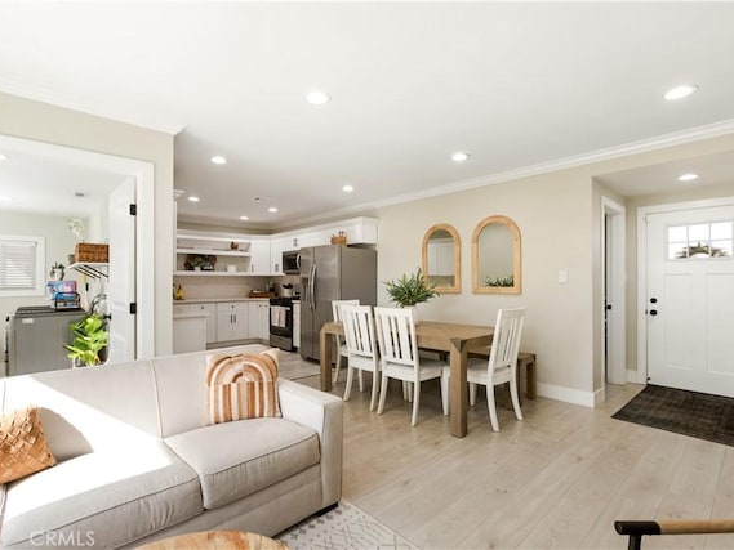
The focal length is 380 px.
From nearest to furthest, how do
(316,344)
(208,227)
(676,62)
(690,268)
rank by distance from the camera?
(676,62) → (690,268) → (316,344) → (208,227)

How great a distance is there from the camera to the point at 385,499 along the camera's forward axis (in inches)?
84.3

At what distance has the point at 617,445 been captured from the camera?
284 centimetres

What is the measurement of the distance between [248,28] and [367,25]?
0.58m

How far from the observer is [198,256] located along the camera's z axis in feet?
24.0

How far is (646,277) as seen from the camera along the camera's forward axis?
14.6 ft

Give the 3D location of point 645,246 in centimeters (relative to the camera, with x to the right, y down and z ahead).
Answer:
(321, -33, 445)

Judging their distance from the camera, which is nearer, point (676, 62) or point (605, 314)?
point (676, 62)

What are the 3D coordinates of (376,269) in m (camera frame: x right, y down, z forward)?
(0.13, -0.08, 5.88)

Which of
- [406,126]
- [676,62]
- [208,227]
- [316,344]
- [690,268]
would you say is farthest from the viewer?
[208,227]

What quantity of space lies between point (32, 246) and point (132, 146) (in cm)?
423

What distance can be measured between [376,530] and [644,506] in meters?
1.47

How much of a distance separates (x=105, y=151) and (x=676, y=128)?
4303 millimetres

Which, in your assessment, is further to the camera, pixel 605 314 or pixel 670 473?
pixel 605 314

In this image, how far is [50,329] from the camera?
3894 millimetres

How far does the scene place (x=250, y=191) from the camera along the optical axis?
510cm

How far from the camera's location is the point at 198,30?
6.07 ft

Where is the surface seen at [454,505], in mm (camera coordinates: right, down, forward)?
(477, 1259, 2086)

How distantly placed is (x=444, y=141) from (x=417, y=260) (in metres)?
2.17

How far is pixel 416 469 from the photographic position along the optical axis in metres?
2.46

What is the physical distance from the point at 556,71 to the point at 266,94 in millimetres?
1781

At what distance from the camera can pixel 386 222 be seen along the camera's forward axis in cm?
575

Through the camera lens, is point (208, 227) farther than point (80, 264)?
Yes
